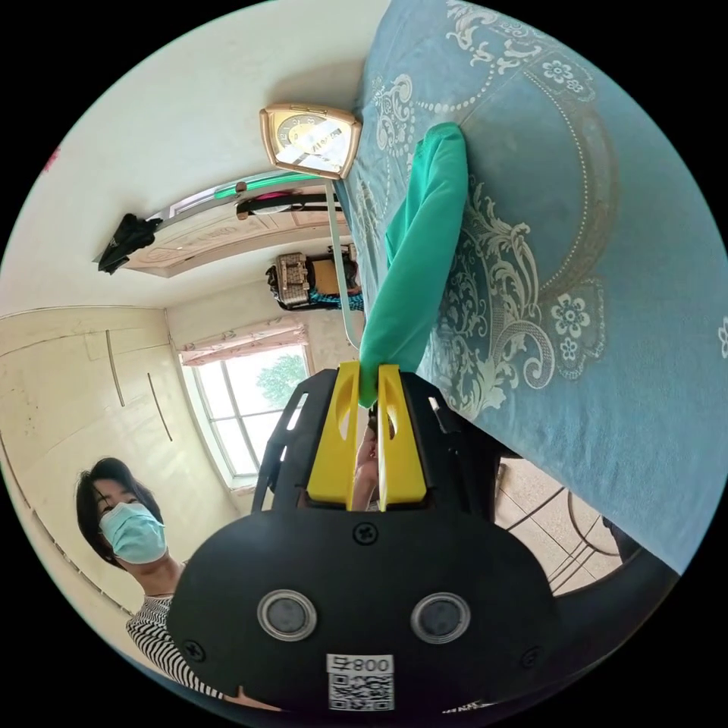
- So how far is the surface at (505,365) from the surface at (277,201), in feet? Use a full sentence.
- The distance from the surface at (505,365) to the surface at (277,201) is 4.9 ft.
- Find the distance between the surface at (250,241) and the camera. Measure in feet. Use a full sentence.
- Seen from the camera, the surface at (250,241) lies at a depth of 6.6 ft.
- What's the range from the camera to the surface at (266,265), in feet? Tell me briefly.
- The surface at (266,265) is at a depth of 8.9 ft.
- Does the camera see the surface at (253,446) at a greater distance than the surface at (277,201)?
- yes
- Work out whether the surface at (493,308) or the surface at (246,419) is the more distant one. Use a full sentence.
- Depth comparison of the surface at (493,308) and the surface at (246,419): the farther is the surface at (246,419).
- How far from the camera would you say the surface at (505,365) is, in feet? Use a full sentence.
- From where the picture was taken, the surface at (505,365) is about 0.9 ft away.
